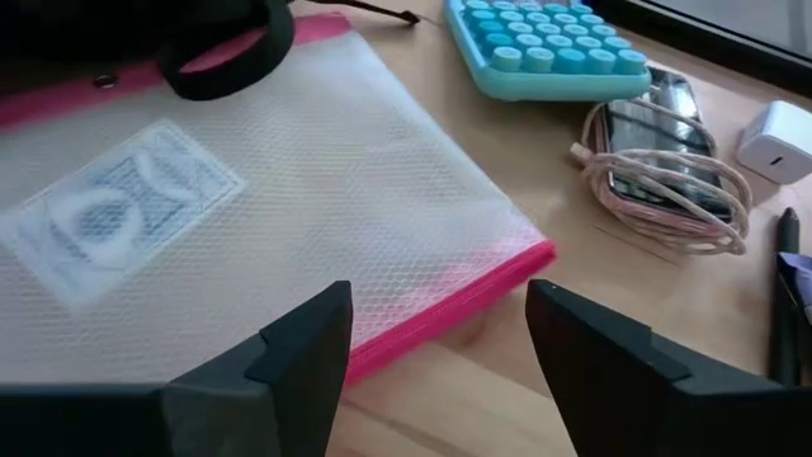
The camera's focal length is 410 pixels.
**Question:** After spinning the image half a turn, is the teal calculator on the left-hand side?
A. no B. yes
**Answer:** B

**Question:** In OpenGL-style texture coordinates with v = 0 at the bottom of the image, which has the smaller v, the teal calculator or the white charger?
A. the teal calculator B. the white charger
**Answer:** B

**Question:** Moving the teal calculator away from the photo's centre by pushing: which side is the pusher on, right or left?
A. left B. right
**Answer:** A

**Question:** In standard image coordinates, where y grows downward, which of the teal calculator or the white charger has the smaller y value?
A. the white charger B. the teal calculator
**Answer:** B

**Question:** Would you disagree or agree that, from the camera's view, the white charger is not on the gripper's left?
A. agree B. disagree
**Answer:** A

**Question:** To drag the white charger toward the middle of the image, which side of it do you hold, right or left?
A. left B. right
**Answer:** A

